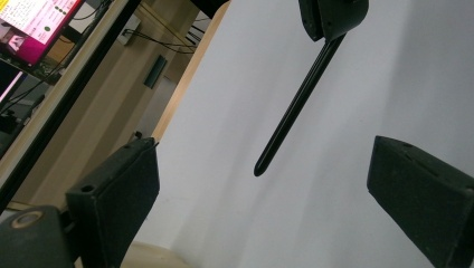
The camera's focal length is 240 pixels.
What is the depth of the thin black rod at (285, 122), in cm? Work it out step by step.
Real size ≈ 9.1 cm
Edges: (256, 174), (335, 39)
Size in pixels = √((335 - 256)² + (174 - 39)²) = 156 px
Distance from the camera = focal length × real size / size in pixels = 240 × 9.1 / 156 = 14.0 cm
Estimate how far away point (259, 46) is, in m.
0.335
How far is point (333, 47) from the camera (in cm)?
13.4
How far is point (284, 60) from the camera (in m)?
0.283
